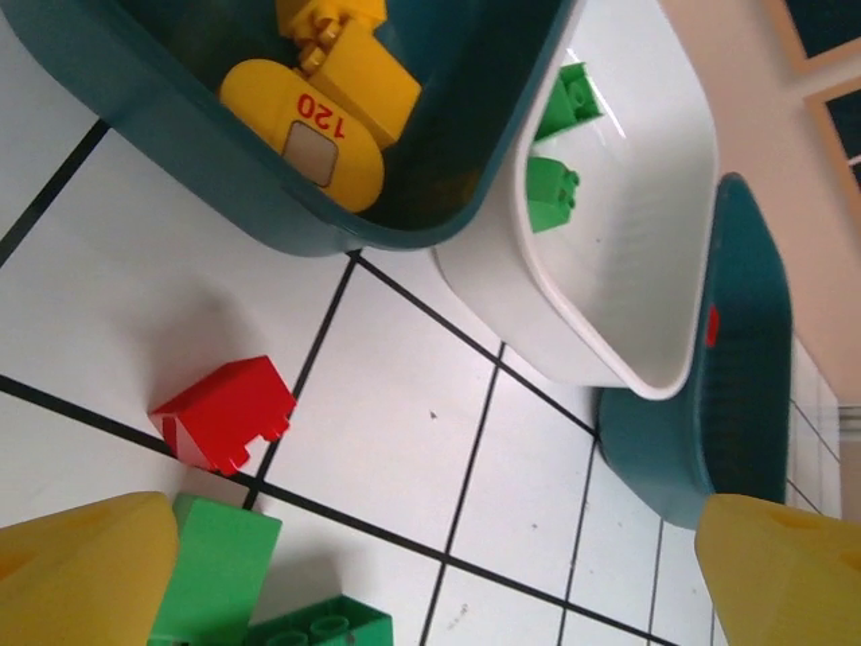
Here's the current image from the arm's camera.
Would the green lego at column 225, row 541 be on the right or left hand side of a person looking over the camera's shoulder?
left

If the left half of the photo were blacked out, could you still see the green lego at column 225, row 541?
no

